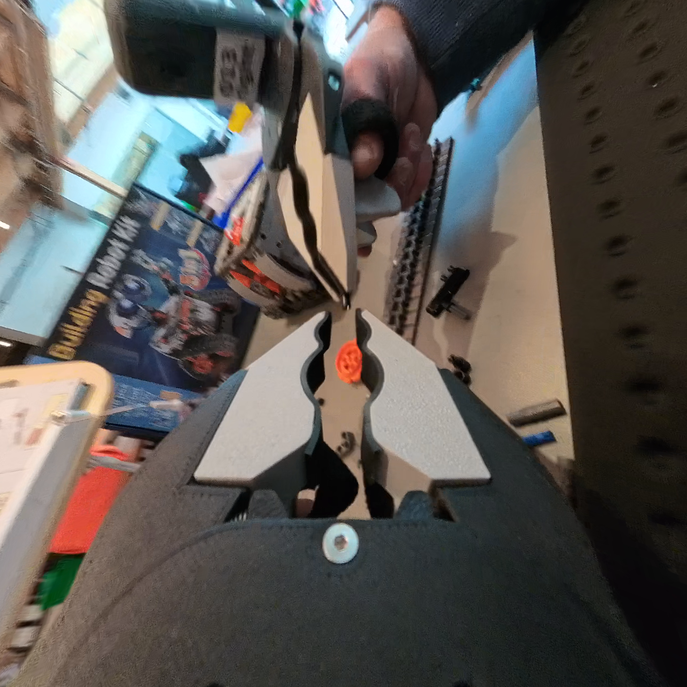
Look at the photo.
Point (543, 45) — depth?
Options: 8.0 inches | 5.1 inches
8.0 inches

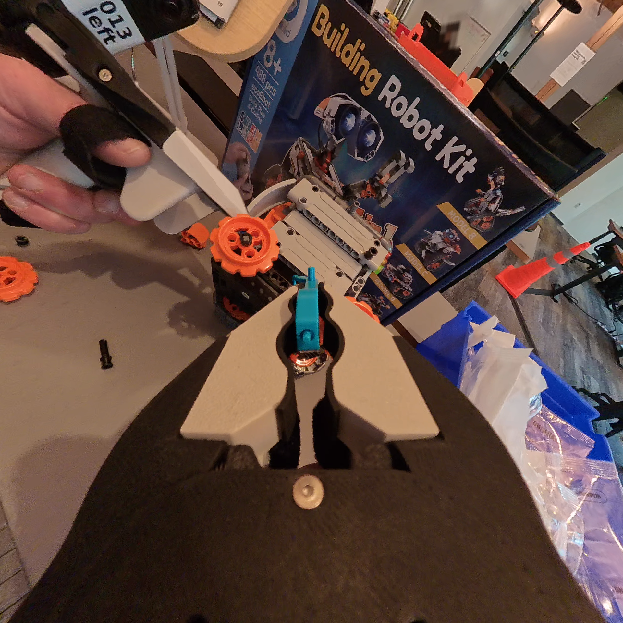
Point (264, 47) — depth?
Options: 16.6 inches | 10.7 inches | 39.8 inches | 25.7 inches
10.7 inches

